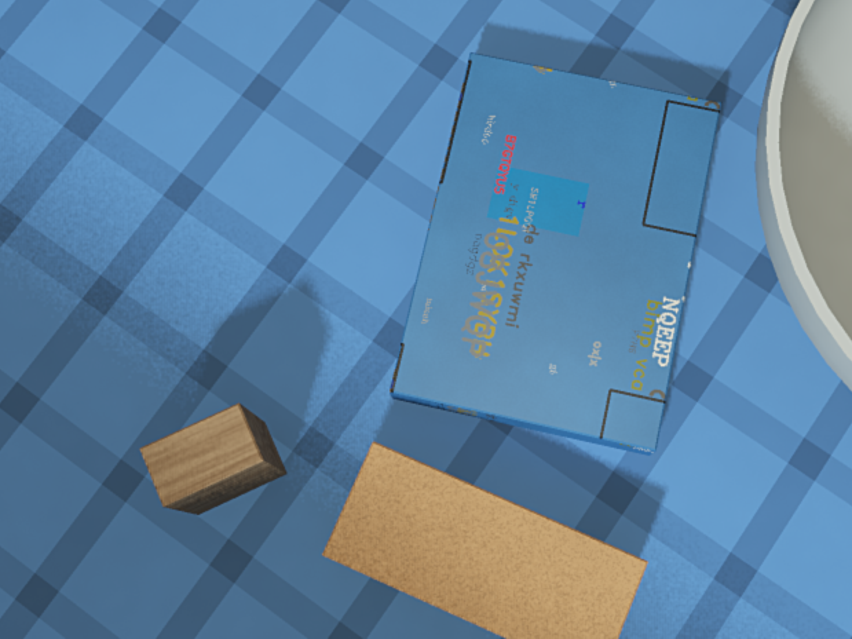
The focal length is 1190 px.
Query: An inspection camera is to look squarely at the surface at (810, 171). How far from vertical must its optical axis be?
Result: 40°
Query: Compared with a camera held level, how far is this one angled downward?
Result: 78°
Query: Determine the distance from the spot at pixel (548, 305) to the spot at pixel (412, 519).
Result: 10.8 cm
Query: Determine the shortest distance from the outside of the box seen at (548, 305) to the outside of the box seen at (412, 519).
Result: 2.3 cm
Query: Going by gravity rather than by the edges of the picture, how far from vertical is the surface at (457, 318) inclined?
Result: 90°
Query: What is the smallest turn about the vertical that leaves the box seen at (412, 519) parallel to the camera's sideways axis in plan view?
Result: 24°
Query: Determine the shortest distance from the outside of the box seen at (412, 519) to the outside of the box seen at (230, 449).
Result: 3.2 cm
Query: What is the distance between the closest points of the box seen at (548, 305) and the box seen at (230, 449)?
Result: 5.5 cm
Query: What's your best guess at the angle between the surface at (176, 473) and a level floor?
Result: 0°
